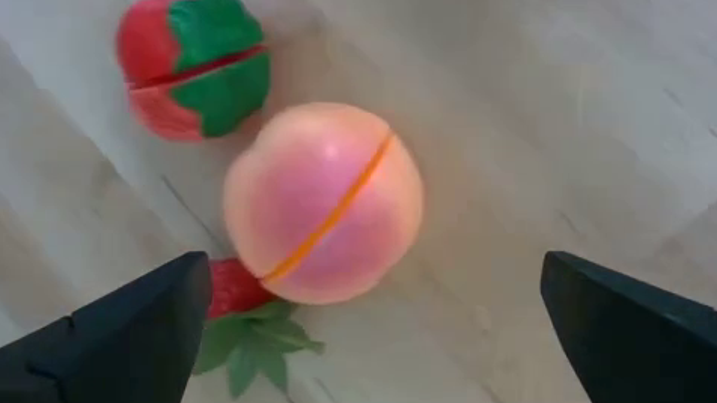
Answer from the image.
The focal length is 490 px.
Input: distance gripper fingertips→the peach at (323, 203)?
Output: 2.2 centimeters.
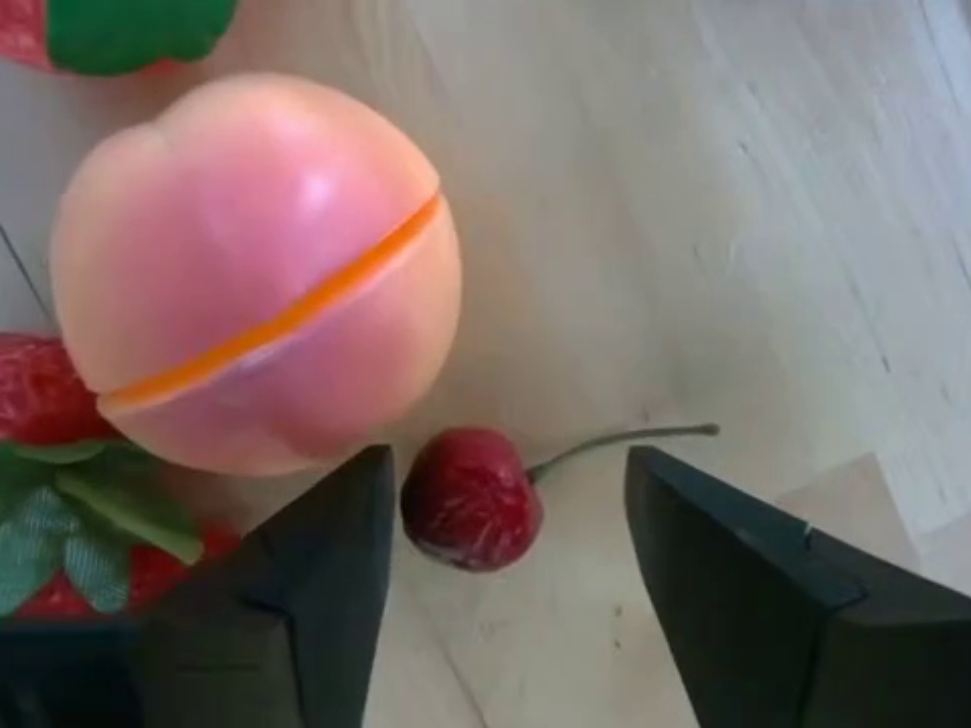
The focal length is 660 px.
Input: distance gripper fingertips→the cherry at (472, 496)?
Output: 1.1 centimeters.
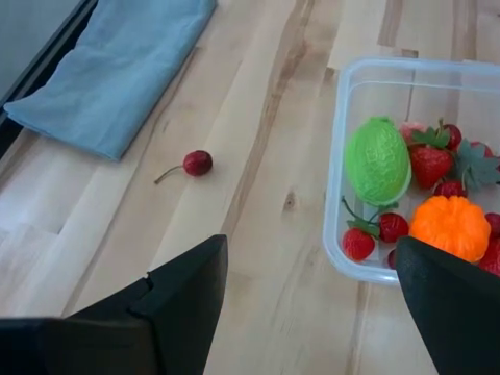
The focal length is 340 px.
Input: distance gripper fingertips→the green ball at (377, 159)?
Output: 15.1 centimeters.
